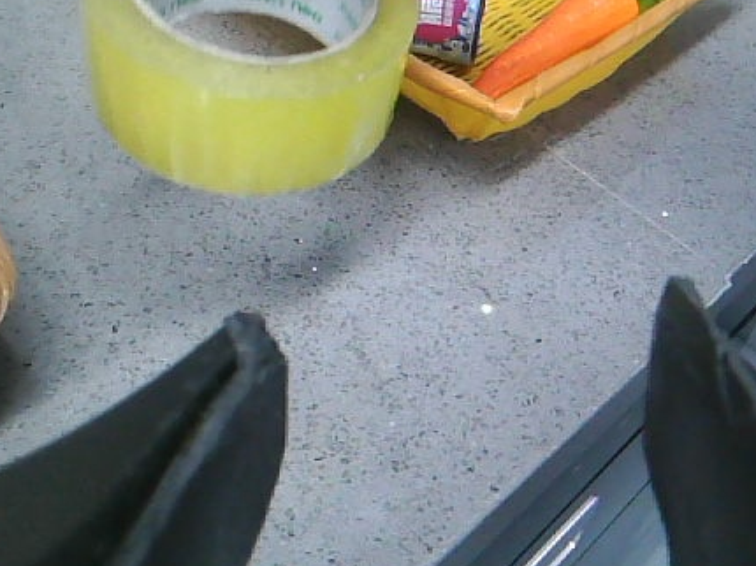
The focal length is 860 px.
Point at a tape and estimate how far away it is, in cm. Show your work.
Location: (247, 69)
Endpoints: (82, 2), (400, 83)
Apparent size = sqrt((400 - 82)**2 + (83 - 2)**2) = 328 px
Physical size ~ 10.3 cm
Depth = focal length * physical size / apparent size = 860 * 10.3 / 328 = 27.0 cm
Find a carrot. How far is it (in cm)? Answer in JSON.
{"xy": [559, 36], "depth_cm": 48.4}
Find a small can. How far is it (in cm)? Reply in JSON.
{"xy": [447, 16], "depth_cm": 47.2}
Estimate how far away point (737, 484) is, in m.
0.092
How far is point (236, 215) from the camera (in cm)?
40.9
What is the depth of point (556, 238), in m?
0.427
